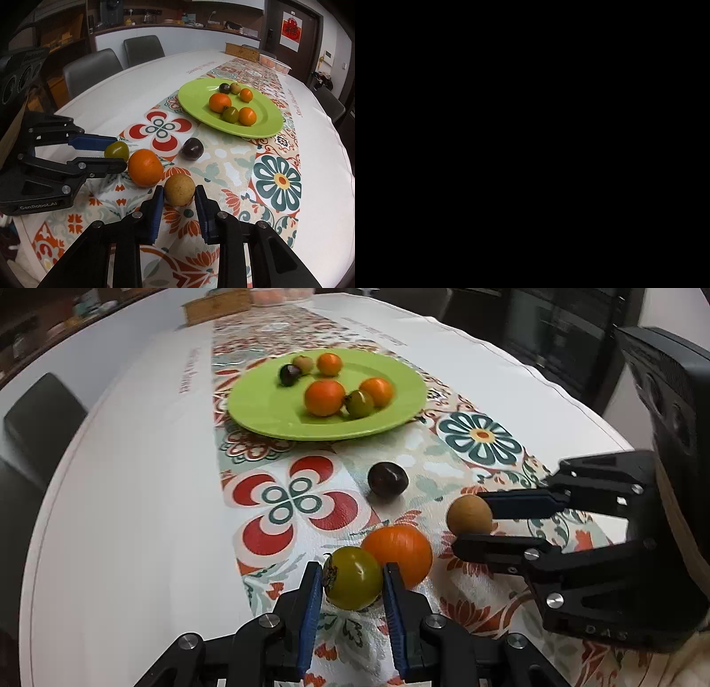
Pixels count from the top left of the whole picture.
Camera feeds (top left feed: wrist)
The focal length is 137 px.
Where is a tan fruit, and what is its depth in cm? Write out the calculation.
Pixel: (180, 192)
Edges: (163, 190), (195, 190)
Span in pixels = 195 - 163 = 32 px
Physical span ≈ 2.6 cm
Depth = focal length × physical span / span in pixels = 137 × 2.6 / 32 = 11.1 cm
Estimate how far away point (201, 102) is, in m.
0.251
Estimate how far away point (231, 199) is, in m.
0.137
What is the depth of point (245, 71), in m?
0.474
